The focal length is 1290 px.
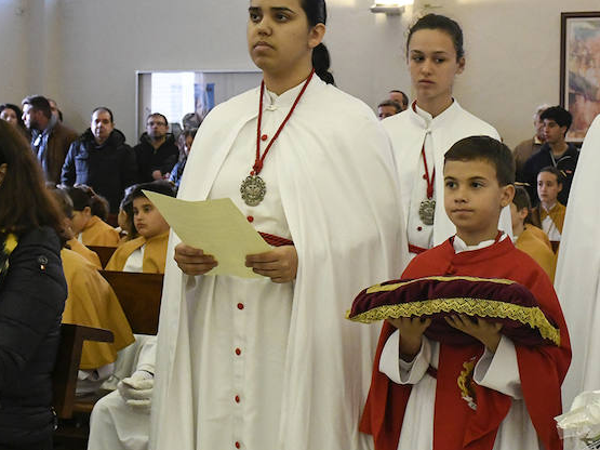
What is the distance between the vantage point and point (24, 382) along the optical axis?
12.7 ft

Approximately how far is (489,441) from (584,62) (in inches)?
376

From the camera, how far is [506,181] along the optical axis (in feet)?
11.6

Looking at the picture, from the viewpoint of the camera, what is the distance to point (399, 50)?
13.3m

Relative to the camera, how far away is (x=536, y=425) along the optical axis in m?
3.29

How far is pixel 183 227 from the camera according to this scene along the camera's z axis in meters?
3.61

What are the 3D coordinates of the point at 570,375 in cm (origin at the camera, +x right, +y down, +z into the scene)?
(76, 42, 357)

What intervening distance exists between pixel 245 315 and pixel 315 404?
0.37m

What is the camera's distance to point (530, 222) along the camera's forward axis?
6.74 meters

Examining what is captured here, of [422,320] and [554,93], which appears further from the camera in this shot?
[554,93]

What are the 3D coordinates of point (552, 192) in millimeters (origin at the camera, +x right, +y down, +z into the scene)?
(1616, -215, 8160)

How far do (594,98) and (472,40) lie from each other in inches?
55.6

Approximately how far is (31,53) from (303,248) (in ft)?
40.7

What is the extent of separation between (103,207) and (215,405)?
5.47 m

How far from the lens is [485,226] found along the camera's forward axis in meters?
3.51

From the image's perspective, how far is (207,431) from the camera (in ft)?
12.7

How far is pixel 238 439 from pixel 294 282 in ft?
1.62

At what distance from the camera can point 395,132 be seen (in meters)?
5.25

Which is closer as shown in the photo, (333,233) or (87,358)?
(333,233)

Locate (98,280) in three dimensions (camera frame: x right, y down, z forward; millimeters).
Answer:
(-770, 219, 5133)

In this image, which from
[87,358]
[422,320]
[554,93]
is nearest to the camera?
[422,320]

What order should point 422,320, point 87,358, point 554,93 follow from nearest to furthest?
point 422,320 → point 87,358 → point 554,93

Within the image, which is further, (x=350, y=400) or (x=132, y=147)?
(x=132, y=147)
